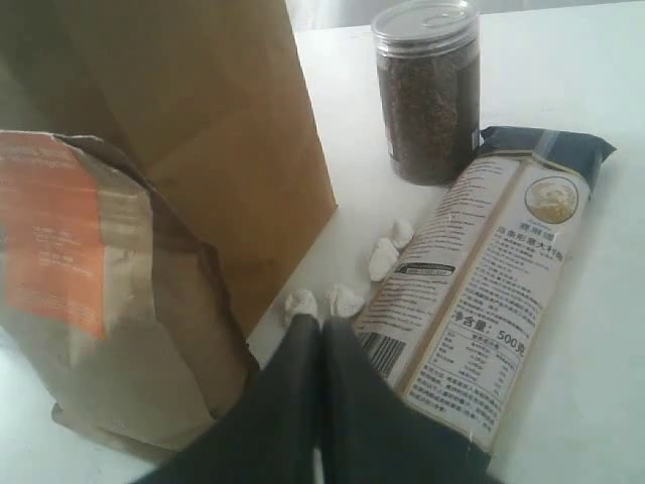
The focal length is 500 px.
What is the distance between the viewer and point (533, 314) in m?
0.27

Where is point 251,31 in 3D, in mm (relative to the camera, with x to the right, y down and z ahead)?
(-37, -99, 263)

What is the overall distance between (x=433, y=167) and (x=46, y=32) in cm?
28.1

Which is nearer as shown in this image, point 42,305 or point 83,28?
point 83,28

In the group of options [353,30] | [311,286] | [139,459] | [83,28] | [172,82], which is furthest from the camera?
[353,30]

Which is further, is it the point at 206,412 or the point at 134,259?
the point at 206,412

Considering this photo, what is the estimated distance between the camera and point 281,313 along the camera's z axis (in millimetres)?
327

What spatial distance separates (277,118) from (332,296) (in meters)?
0.12

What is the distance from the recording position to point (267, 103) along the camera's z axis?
28.6 cm

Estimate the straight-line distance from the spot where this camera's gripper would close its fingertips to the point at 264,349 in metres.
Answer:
0.20

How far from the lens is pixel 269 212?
1.021 ft

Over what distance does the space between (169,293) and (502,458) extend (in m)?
0.17

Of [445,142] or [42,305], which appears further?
[445,142]

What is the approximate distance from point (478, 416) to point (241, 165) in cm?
17.4

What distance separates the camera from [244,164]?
0.917ft

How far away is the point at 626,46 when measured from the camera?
1.641 ft

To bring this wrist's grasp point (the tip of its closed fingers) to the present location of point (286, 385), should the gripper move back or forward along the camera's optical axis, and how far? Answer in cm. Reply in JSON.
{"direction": "back", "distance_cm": 3.6}

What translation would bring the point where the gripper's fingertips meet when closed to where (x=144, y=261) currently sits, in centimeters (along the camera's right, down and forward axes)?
(-6.7, -1.6, 7.2)

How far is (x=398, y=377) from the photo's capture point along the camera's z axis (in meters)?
0.25

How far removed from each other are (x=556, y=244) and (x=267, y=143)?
0.18 m

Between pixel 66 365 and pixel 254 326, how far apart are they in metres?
0.12

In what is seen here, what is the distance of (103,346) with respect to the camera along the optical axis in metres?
0.21

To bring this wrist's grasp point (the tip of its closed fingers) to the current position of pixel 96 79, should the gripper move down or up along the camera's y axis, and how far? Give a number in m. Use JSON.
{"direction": "up", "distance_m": 0.087}

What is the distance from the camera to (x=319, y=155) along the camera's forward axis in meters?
0.35

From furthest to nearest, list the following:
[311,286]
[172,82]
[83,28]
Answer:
[311,286], [172,82], [83,28]

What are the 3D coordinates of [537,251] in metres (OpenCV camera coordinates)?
(0.126, 0.018, 0.290)

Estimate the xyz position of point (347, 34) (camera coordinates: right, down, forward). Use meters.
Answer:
(0.037, -0.268, 0.722)
